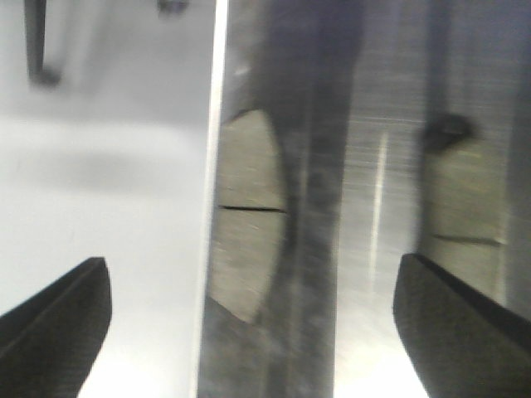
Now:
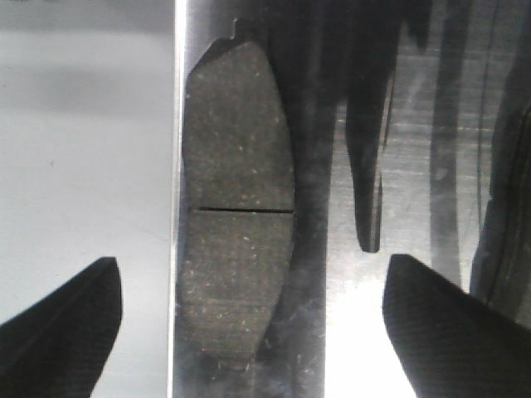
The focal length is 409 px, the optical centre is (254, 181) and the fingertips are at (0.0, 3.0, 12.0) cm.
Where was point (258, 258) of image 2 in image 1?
[262, 240]
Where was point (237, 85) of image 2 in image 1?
[249, 133]
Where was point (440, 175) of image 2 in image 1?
[375, 193]
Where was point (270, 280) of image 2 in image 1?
[271, 256]
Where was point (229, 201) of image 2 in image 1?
[243, 202]
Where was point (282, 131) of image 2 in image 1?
[278, 160]
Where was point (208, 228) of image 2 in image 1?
[230, 220]
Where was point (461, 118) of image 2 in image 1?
[387, 157]
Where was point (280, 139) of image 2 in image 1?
[276, 165]
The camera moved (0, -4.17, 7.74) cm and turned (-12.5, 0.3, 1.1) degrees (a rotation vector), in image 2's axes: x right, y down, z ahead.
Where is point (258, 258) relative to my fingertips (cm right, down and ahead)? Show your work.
Match in image 1: (262, 240)
Lens distortion: small
With the camera's turn undone = (262, 240) rotated by (12.5, -0.3, -1.1) degrees = (260, 150)
Disparity in y = 150 − 258 = -108 px
Pixels from centre = 150 − 181 = -31 px
Depth = (focal length × move down − pixels from centre × move ahead) ÷ disparity = (409 × (-4.17) − (-31) × 7.74) ÷ (-108) = (-1705.53 − (-239.94)) ÷ (-108) = -1465.59 ÷ (-108) = 13.6 cm
Right of the camera = (x − centre x) × depth ÷ focal length = (258 − 254) × 13.6 ÷ 409 = 0.1 cm
Down from the camera = (y − centre y) × depth ÷ focal length = (258 − 181) × 13.6 ÷ 409 = 2.6 cm
From the fingertips = (right, down, depth) − fingertips = (0.1, 2.6, 13.6) − (0.0, 3.0, 12.0) = (0.1, -0.4, 1.6) cm
If I closed now, would that point be between the fingertips? no
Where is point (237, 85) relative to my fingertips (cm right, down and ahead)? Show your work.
Match in image 1: (249, 133)
Lens distortion: small
With the camera's turn undone = (249, 133) rotated by (12.5, -0.3, -1.1) degrees = (245, 39)
Disparity in y = 39 − 85 = -46 px
Pixels from centre = 39 − 181 = -142 px
Depth = (focal length × move down − pixels from centre × move ahead) ÷ disparity = (409 × (-4.17) − (-142) × 7.74) ÷ (-46) = (-1705.53 − (-1099.08)) ÷ (-46) = -606.45 ÷ (-46) = 13.2 cm
Right of the camera = (x − centre x) × depth ÷ focal length = (237 − 254) × 13.2 ÷ 409 = -0.5 cm
Down from the camera = (y − centre y) × depth ÷ focal length = (85 − 181) × 13.2 ÷ 409 = -3.1 cm
From the fingertips = (right, down, depth) − fingertips = (-0.5, -3.1, 13.2) − (0.0, 3.0, 12.0) = (-0.5, -6.1, 1.2) cm
If I closed now, would that point be between the fingertips? no
